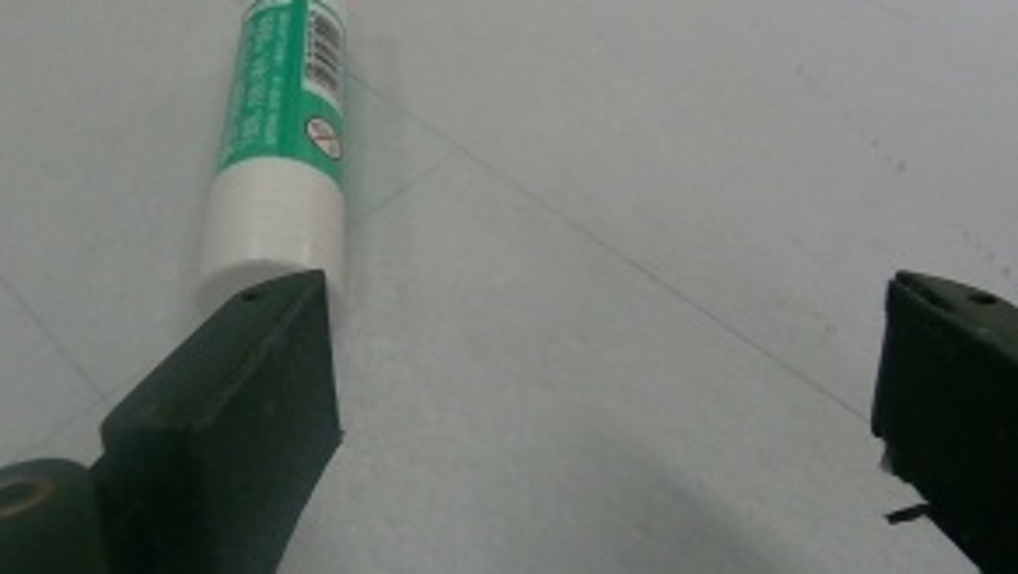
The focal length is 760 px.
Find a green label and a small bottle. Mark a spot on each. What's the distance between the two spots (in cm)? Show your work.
Green label: at (285, 124), depth ≈ 14.8 cm
Small bottle: at (274, 225), depth ≈ 13.3 cm
Gap across the image ≈ 2.1 cm
Depth gap = 14.8 - 13.3 = 1.5 cm
Straight-line distance = sqrt(gap across the image^2 + depth gap^2) = sqrt(2.1^2 + 1.5^2) = 2.6 cm
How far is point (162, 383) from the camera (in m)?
0.07
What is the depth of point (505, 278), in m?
0.16
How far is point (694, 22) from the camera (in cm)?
22.1
